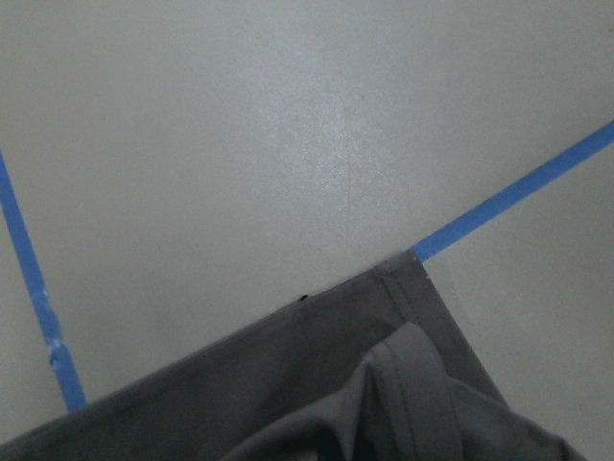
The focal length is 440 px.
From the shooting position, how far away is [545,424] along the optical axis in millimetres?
190

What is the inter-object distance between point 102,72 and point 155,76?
0.137 feet

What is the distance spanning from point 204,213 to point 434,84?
15.7cm

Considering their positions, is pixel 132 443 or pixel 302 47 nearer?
pixel 132 443

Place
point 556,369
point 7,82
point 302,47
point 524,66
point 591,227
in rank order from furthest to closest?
point 7,82 → point 302,47 → point 524,66 → point 591,227 → point 556,369

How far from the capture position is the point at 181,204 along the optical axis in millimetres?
258

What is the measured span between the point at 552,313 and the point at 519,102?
122mm

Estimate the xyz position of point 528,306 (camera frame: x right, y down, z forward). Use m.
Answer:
(0.104, 0.037, 0.211)

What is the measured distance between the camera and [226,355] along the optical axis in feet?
0.715

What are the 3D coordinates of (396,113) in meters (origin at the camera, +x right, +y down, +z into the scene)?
(0.052, -0.068, 0.263)

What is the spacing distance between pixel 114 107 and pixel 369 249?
195 millimetres

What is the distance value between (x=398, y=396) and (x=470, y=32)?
228 mm

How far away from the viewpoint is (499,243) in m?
0.224

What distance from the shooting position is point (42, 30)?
13.19 inches

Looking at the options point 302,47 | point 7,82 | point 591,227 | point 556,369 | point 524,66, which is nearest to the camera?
point 556,369

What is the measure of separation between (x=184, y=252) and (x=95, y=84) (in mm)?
150

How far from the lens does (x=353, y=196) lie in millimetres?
245

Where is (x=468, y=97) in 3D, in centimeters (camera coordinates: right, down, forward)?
(9.4, -7.7, 26.1)

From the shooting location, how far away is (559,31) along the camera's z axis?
271 mm

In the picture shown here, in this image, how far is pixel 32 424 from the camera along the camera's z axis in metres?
0.218

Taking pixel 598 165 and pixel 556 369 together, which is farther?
pixel 598 165

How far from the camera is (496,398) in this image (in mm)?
194

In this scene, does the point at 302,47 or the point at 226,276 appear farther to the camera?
the point at 302,47
